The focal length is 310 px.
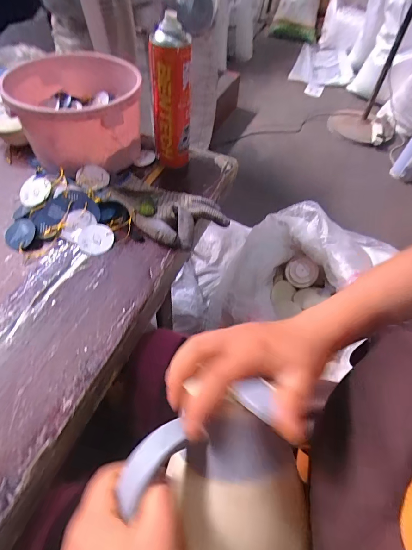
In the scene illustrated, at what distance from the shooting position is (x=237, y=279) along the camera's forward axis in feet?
2.308

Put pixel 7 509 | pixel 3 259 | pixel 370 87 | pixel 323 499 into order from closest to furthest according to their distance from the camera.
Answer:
pixel 323 499, pixel 7 509, pixel 3 259, pixel 370 87

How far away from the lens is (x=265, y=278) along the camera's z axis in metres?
0.728

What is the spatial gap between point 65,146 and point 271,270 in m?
0.486

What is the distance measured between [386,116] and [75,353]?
1939 millimetres

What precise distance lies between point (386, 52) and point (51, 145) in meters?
1.751

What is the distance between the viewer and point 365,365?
0.268 metres

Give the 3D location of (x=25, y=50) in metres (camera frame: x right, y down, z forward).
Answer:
(-0.751, -0.933, 1.297)

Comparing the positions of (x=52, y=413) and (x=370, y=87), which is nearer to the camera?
(x=52, y=413)

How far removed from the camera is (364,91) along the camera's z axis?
68.07 inches

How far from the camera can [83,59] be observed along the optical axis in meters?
0.549

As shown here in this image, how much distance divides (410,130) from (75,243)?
1.829 metres

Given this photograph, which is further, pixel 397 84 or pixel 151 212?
pixel 397 84

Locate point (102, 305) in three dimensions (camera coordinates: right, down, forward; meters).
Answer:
(-0.139, 0.041, 0.418)

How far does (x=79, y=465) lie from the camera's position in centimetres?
63.2

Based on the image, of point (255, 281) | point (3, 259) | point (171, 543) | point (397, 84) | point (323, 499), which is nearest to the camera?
point (171, 543)

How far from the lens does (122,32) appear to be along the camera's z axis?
2.409 feet

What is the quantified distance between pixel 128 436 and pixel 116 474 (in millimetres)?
542

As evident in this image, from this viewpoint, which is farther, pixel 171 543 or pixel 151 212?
pixel 151 212

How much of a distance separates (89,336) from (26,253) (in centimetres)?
17.4

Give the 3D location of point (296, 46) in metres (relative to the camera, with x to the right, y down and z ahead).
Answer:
(0.508, -1.281, 1.747)

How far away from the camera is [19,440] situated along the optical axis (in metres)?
0.316

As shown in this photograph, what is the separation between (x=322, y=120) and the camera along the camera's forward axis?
169.2 centimetres
